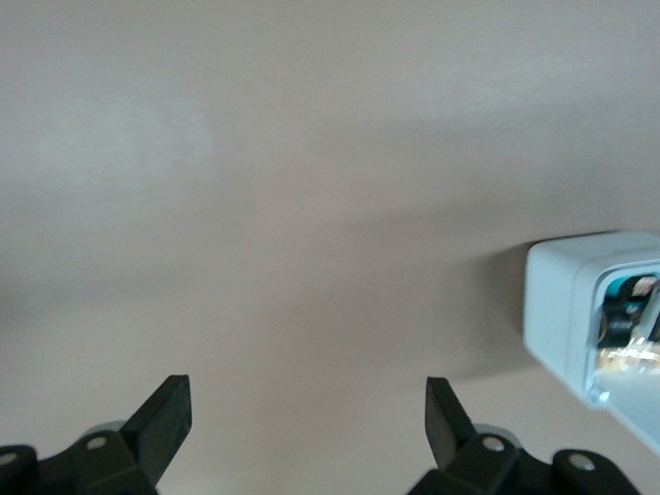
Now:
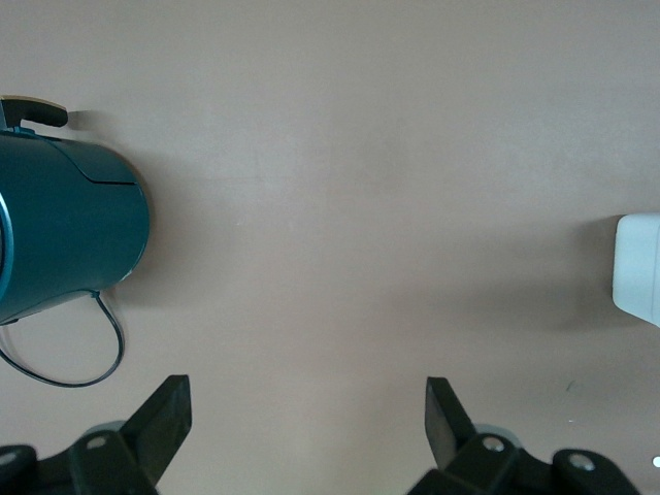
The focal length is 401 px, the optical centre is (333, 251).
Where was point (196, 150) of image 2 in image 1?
out of view
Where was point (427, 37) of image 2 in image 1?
[261, 18]
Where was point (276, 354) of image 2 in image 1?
hidden
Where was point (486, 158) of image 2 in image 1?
[363, 188]
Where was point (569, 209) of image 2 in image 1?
[472, 244]
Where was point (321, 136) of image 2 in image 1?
[126, 176]
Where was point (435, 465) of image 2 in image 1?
on the gripper
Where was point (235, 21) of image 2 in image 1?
out of view
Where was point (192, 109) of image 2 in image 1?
out of view
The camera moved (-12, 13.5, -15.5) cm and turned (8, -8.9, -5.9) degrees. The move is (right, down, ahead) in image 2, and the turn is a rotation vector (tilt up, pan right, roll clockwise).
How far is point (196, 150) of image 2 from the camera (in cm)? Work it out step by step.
Match in image 1: out of view, so can't triangulate
Estimated depth ≈ 60.3 cm
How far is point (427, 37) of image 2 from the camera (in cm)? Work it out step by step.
Match in image 1: (261, 18)
Lens distortion: small
With the camera's turn undone = (261, 18) rotated by (-8, 8.9, 5.9) degrees = (346, 87)
Disparity in x = 346 − 427 = -81 px
Pixels from centre = 346 − 333 = 13 px
Depth = (focal length × move right − pixels from centre × move ahead) / disparity = (401 × (-12) − 13 × (-15.5)) / (-81) = (-4812 − (-201.5)) / (-81) = -4610.5 / (-81) = 56.9 cm
